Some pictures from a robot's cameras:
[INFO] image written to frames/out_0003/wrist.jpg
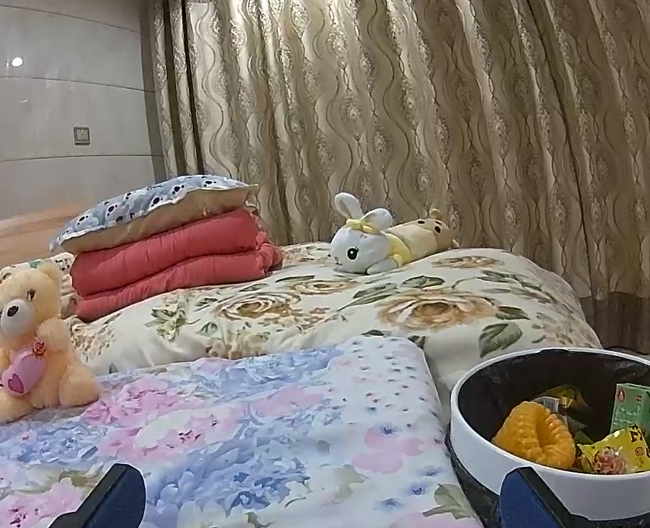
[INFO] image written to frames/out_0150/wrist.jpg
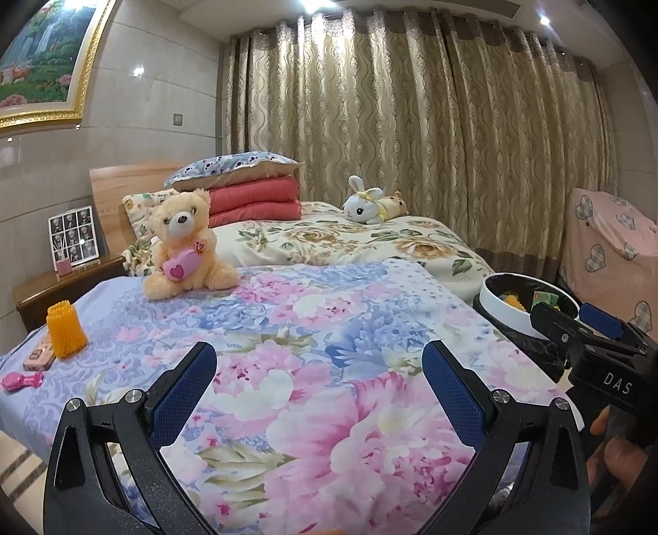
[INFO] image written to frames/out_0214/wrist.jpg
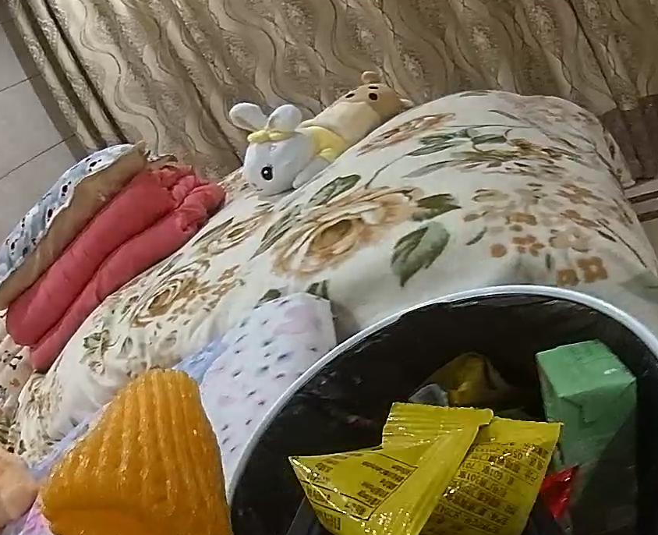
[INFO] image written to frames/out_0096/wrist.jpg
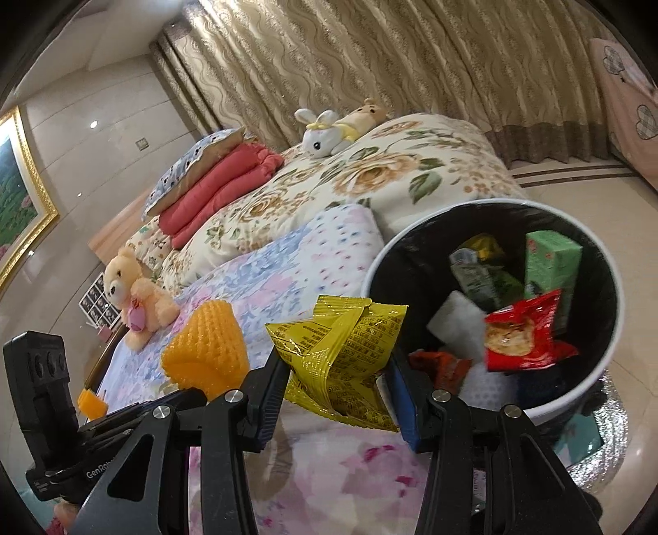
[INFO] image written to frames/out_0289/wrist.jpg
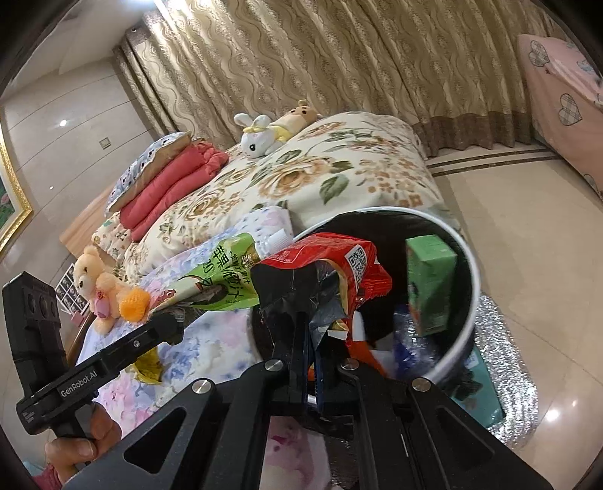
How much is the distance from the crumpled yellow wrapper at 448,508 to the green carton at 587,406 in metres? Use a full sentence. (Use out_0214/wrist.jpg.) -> Measured in 3D, the distance from the crumpled yellow wrapper at 448,508 to the green carton at 587,406 is 0.10 metres.
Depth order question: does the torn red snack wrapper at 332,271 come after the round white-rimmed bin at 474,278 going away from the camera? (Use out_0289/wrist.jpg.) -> No.
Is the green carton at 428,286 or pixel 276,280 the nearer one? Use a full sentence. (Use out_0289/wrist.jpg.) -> Comparing the green carton at 428,286 and pixel 276,280, the smaller distance from the camera belongs to pixel 276,280.
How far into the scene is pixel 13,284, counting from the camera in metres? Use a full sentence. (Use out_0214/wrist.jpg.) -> The depth of pixel 13,284 is 1.00 metres.
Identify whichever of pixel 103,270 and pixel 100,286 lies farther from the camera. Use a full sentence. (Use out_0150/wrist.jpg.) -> Measured from the camera, the farther of pixel 103,270 and pixel 100,286 is pixel 103,270.
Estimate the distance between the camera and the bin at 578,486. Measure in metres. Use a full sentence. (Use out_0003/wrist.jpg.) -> Relative to the camera, the bin at 578,486 sits at a depth of 0.17 metres.
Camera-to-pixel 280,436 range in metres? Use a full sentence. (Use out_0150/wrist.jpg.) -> The distance between the lens and pixel 280,436 is 0.17 metres.
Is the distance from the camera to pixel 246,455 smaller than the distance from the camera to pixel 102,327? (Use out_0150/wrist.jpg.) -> Yes.
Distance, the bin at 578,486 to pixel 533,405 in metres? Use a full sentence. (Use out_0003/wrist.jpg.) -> The distance of the bin at 578,486 from pixel 533,405 is about 0.11 metres.
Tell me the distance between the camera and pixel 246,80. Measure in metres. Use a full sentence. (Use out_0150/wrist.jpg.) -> Looking through the camera, pixel 246,80 is about 1.59 metres away.
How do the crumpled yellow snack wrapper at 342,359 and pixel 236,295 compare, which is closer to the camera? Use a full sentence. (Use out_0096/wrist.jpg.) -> Between the crumpled yellow snack wrapper at 342,359 and pixel 236,295, the one more in the foreground is the crumpled yellow snack wrapper at 342,359.
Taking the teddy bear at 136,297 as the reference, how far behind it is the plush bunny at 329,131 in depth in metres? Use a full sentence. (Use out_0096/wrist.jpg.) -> Along the optical axis, the plush bunny at 329,131 is offset behind the teddy bear at 136,297 by 0.30 metres.
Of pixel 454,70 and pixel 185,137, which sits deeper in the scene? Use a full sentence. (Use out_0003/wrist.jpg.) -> Between pixel 454,70 and pixel 185,137, the object deeper in the scene is pixel 185,137.
